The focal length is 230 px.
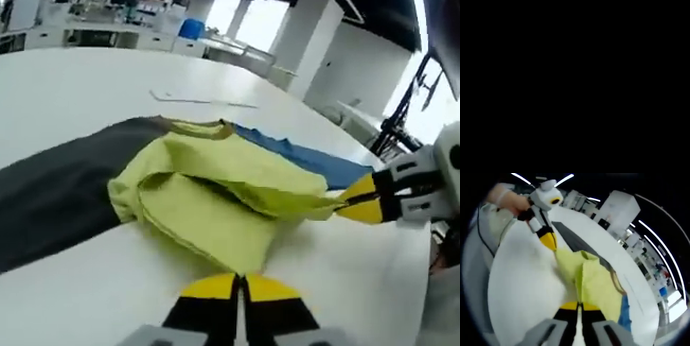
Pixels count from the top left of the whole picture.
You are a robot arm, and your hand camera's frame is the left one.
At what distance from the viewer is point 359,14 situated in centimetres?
324.9

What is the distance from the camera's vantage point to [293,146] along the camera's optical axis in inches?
17.94

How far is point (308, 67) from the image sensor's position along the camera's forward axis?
409.0 cm

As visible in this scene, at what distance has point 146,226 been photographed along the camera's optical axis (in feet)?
0.61

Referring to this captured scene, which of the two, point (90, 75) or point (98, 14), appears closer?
point (90, 75)

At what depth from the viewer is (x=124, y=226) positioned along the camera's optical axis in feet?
0.58

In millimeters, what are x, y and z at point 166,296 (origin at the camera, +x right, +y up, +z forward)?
(-48, -90, 141)

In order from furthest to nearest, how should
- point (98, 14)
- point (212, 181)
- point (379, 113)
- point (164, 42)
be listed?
1. point (379, 113)
2. point (98, 14)
3. point (164, 42)
4. point (212, 181)

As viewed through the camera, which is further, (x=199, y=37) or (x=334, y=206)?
(x=199, y=37)

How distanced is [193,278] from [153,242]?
0.150 feet

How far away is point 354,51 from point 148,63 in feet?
17.00

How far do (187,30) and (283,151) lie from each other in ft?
8.34

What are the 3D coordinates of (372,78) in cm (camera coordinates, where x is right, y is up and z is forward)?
(309.2, 212.1, 384.9)

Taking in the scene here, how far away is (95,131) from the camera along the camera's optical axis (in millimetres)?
266

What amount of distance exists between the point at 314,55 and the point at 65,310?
16.229 feet

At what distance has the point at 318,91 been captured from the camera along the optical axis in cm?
485.3

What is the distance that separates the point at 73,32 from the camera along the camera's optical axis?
1.87 meters
